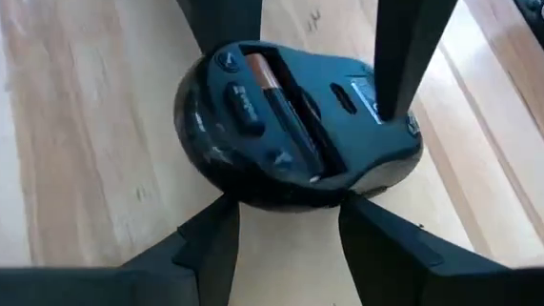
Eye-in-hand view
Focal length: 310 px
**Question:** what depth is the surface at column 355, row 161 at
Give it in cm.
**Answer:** Approximately 9.5 centimetres.

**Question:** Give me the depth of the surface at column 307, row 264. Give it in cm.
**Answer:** Approximately 13.2 centimetres.

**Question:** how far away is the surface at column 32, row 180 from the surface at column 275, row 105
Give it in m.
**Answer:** Approximately 0.095 metres.

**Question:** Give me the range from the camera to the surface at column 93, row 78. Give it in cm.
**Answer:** Approximately 13.2 centimetres.

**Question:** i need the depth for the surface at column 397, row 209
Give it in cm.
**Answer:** Approximately 15.5 centimetres.

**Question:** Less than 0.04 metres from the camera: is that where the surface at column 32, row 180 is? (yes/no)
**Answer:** No.

